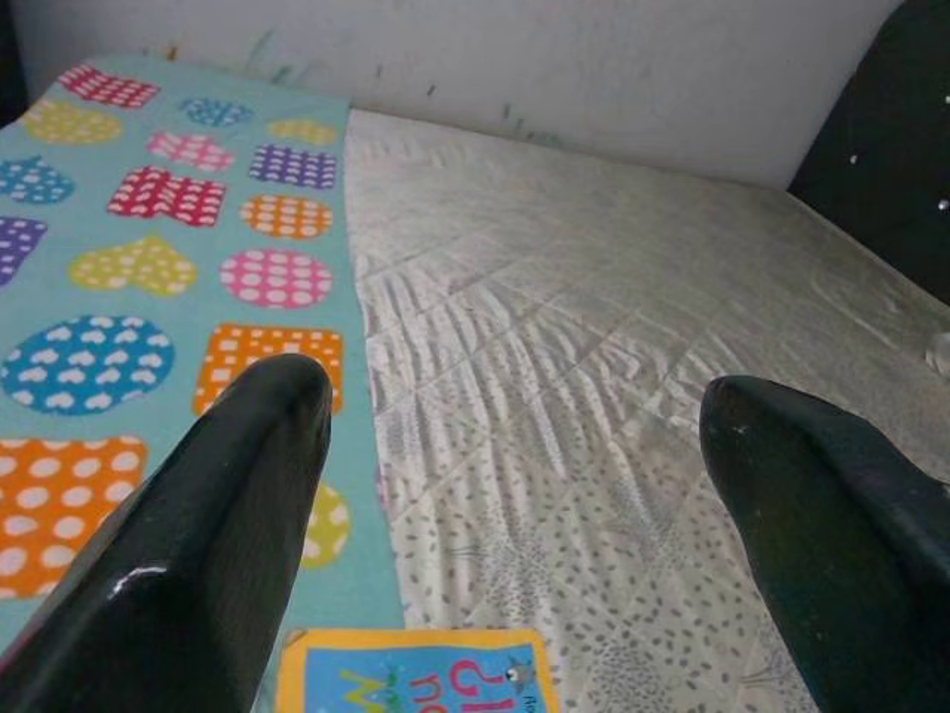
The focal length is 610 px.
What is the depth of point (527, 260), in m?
0.899
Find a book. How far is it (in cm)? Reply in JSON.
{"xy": [417, 673], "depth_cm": 38.2}
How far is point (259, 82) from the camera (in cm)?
117.9
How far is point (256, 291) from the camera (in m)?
0.671
